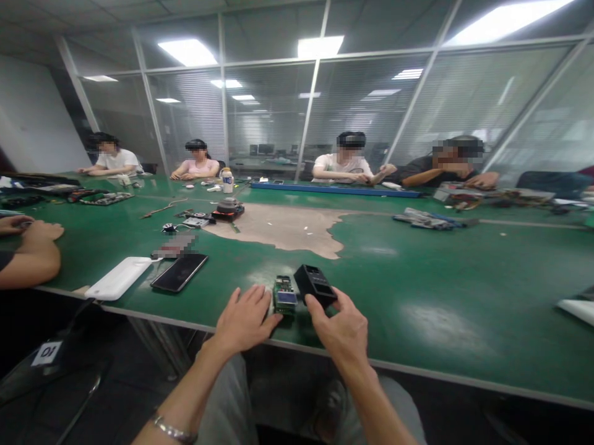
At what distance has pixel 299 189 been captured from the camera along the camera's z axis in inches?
56.22

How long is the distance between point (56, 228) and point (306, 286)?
94.1 centimetres

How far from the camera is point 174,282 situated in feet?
1.30

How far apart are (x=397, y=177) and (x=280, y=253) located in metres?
2.31

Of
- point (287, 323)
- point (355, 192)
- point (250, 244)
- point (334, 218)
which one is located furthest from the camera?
point (355, 192)

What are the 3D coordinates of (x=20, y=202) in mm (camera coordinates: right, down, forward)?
(-1607, -159, 745)

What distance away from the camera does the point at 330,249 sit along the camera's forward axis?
695 mm

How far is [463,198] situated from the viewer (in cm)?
141.3

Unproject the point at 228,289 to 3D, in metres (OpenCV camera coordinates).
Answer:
(-0.156, 0.206, 0.417)

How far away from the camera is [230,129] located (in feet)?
22.75

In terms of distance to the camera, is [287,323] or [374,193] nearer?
[287,323]

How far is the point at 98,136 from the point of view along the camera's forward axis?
1.73 m

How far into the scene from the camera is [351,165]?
6.277 ft

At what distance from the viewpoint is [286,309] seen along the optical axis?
391mm

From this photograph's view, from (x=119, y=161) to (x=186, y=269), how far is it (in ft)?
9.00

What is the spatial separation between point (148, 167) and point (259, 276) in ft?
10.12

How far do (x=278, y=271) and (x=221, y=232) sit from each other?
30.5 centimetres

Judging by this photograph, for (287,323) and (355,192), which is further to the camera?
(355,192)

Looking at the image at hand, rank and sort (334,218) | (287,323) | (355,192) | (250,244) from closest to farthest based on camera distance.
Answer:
(287,323) < (250,244) < (334,218) < (355,192)

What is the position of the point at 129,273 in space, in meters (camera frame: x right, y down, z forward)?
(-0.397, 0.164, 0.375)

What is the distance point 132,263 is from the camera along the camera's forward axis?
0.40 m

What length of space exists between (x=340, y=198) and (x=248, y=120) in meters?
7.70
